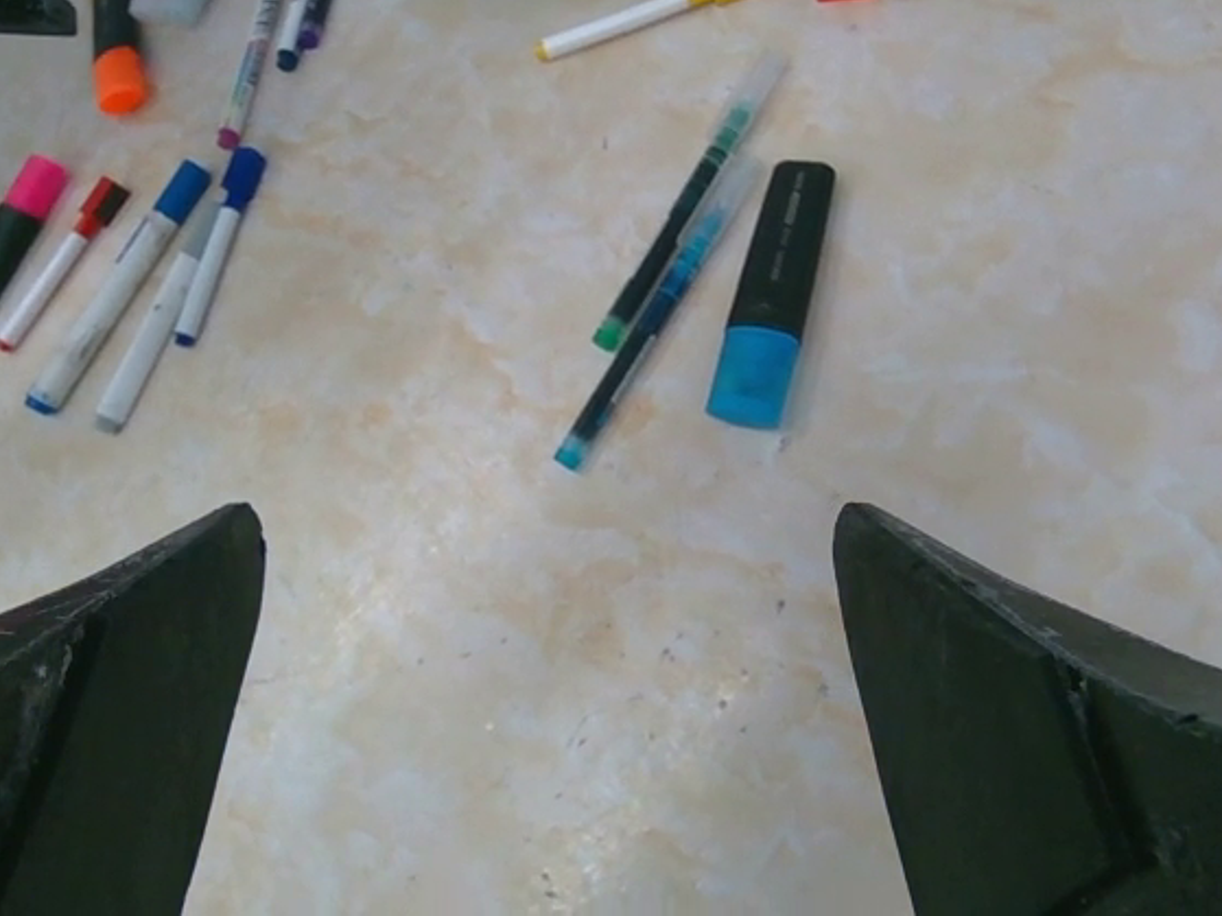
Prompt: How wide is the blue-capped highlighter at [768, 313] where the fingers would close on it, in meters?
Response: Around 0.026 m

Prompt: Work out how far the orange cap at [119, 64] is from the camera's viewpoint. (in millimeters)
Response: Around 519 mm

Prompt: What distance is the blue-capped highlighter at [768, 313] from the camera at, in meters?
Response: Around 0.334 m

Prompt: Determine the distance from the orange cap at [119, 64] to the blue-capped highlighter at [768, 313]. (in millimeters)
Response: Around 401 mm

